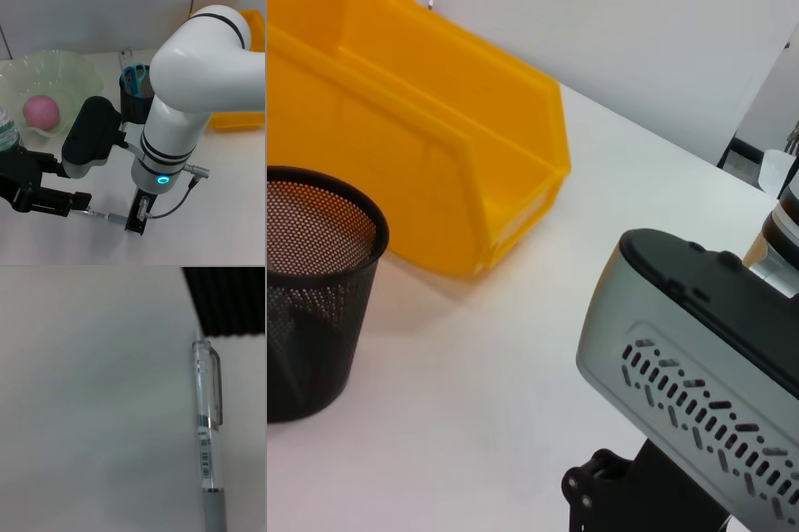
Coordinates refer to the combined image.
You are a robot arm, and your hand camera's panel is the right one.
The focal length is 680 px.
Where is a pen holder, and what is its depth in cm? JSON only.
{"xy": [312, 290], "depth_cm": 29.8}
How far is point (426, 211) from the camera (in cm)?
44.1
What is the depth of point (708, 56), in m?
0.786
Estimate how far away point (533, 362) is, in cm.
45.1
